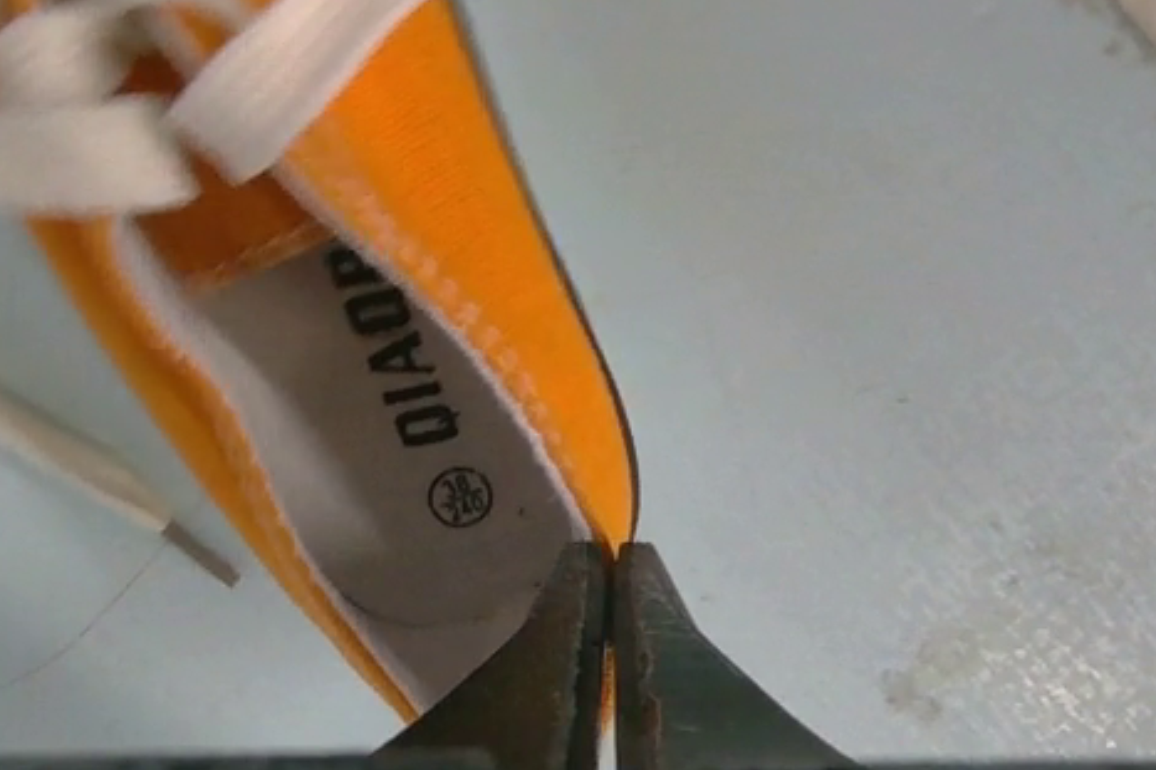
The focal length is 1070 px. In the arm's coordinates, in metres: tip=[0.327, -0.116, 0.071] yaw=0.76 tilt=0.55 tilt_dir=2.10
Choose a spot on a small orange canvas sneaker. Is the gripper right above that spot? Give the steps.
Small orange canvas sneaker: at (115, 120)
Spot straight below the gripper: (570, 410)
Gap right in the picture ≈ -0.060 m
Gap up in the picture ≈ 0.059 m
Picture right, in the arm's axes = (cos(yaw), sin(yaw)) = (cos(0.76), sin(0.76)) = (0.725, 0.689)
Picture up, in the arm's axes = (-sin(yaw), cos(yaw)) = (-0.689, 0.725)
Move = gap right · picture right + gap up · picture up = -0.060 · (0.725, 0.689) + 0.059 · (-0.689, 0.725) = (-0.084, 0.001) m
Target = tip + move = (0.327, -0.116) + (-0.084, 0.001) = (0.243, -0.115) m
Distance to move = √((-0.084)² + 0.001²) = 0.084 m
Lined up (within 0.02 m)? 0.084 ≥ 0.02, so no
